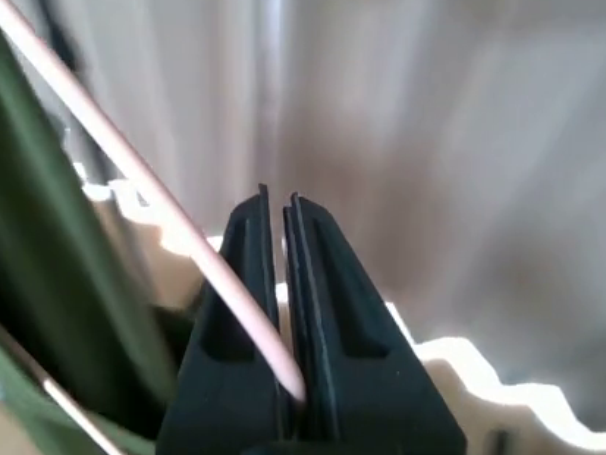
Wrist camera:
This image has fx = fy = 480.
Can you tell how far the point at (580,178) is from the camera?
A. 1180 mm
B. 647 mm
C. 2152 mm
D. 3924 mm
B. 647 mm
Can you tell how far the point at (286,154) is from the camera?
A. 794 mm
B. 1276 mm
A. 794 mm
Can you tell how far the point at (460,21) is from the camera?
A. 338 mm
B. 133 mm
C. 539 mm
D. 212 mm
C. 539 mm
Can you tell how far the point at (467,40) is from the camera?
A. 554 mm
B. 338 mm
A. 554 mm
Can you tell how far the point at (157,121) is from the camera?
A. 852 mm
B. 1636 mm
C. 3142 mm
A. 852 mm
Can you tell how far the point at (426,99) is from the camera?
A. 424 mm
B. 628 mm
B. 628 mm
